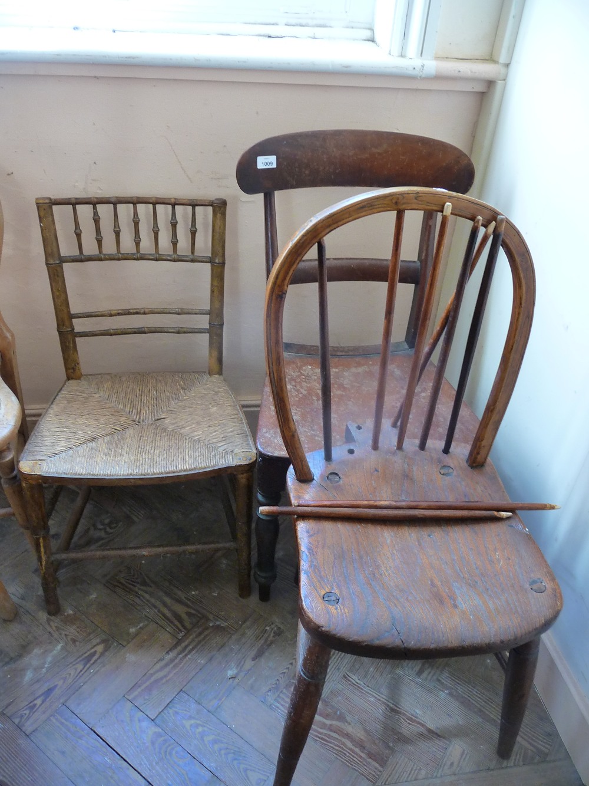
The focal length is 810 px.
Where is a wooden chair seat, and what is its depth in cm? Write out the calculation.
Position in the image: (417, 561)
Edge pixels: (292, 502), (553, 617)
Size in pixels = √((553 - 292)² + (617 - 502)²) = 285 px
True size ≈ 42.1 cm
Depth = focal length × true size / size in pixels = 810 × 42.1 / 285 = 119.7 cm
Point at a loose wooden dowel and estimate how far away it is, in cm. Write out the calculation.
Position in the image: (427, 504)
Edge pixels: (300, 504), (559, 506)
Size in pixels = √((559 - 300)² + (506 - 504)²) = 259 px
True size ≈ 40.2 cm
Depth = focal length × true size / size in pixels = 810 × 40.2 / 259 = 125.7 cm
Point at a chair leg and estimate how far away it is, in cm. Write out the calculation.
Position in the image: (268, 523)
Edge pixels: (263, 599), (273, 458)
Size in pixels = √((273 - 263)² + (599 - 458)²) = 141 px
True size ≈ 26.9 cm
Depth = focal length × true size / size in pixels = 810 × 26.9 / 141 = 154.5 cm
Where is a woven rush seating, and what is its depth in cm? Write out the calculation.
Position in the image: (138, 427)
Edge pixels: (32, 437), (244, 420)
Size in pixels = √((244 - 32)² + (437 - 420)²) = 213 px
True size ≈ 40.8 cm
Depth = focal length × true size / size in pixels = 810 × 40.8 / 213 = 155.2 cm
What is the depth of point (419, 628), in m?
1.122
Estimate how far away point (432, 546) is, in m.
1.224
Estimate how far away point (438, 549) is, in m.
1.220
